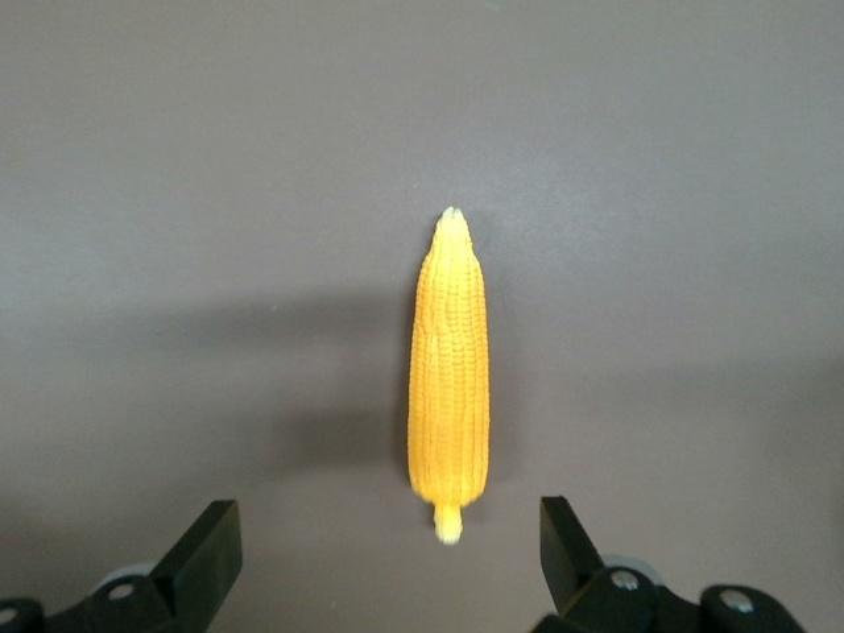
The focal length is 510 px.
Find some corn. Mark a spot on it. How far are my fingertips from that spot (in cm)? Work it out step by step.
Where the fingertips would meet: at (391, 504), depth ~ 16.4 cm
Corn: at (450, 350), depth ~ 28.8 cm
Ahead = object depth - fingertip depth = 28.8 - 16.4 = 12.4 cm
Right of the fingertips ~ 2.5 cm
Down from the fingertips ~ -4.2 cm
Distance = sqrt(ahead**2 + right**2 + down**2) = sqrt(12.4**2 + 2.5**2 + (-4.2)**2) = 13.3 cm
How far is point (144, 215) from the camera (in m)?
0.320
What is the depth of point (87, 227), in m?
0.321
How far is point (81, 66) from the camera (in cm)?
31.0
